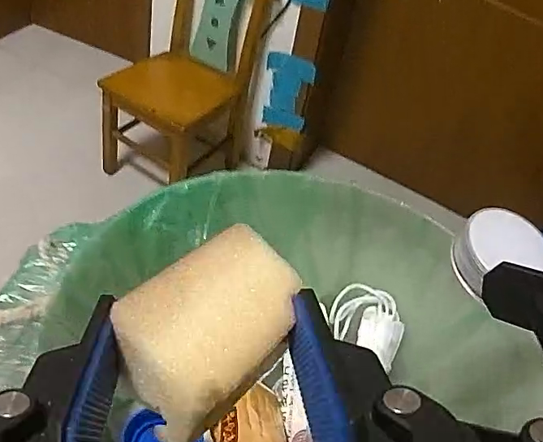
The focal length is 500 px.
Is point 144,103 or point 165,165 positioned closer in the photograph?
point 144,103

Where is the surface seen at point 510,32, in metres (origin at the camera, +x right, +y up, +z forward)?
(0.618, 0.460, 1.100)

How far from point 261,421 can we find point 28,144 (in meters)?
1.318

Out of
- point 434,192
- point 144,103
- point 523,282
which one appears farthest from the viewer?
point 434,192

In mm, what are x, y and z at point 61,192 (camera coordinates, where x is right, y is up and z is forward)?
(-558, 74, 1249)

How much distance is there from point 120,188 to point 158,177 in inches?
4.47

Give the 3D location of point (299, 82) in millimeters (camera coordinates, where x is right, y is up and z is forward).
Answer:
(73, 345, 1222)

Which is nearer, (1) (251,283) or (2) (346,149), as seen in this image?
(1) (251,283)

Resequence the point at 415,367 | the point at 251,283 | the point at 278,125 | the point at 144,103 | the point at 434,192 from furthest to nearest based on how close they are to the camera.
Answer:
the point at 434,192 → the point at 278,125 → the point at 144,103 → the point at 415,367 → the point at 251,283

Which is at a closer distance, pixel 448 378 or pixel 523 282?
pixel 523 282

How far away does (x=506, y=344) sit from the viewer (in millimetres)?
257

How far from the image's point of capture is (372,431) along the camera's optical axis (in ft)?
0.249

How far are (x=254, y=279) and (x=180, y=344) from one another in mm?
25

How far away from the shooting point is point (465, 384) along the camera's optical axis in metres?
0.273

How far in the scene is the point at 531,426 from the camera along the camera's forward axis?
0.071 meters

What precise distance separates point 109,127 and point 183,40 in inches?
12.10

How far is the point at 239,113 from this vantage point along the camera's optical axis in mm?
1339

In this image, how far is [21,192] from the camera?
1.219m

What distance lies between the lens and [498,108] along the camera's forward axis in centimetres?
123.5

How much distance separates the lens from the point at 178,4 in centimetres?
120.6

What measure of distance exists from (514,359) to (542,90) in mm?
1139

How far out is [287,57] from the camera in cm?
118.6

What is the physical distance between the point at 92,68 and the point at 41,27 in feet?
1.474
